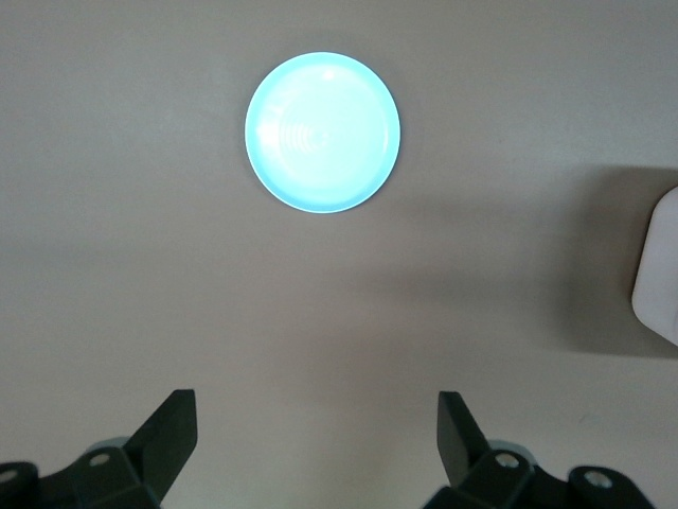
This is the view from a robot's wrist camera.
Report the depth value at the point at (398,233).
21.0 inches.
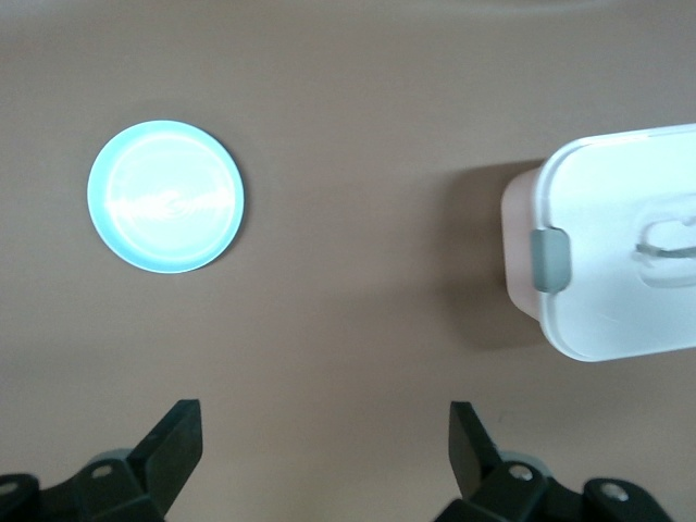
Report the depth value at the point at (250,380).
22.4 inches.
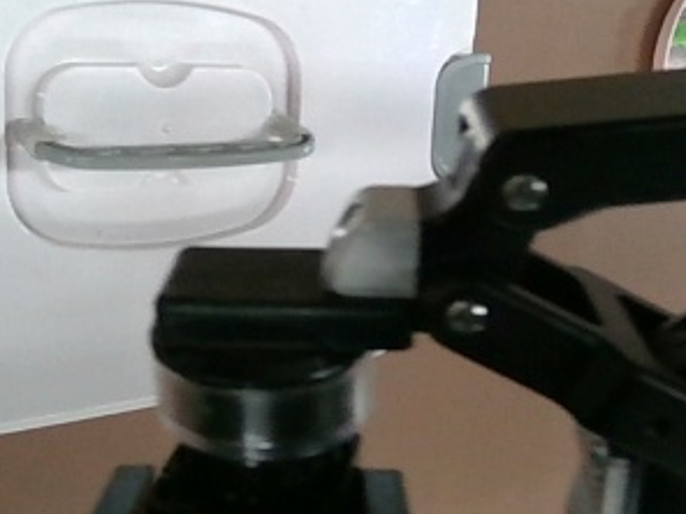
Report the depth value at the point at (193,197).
14.5 inches.
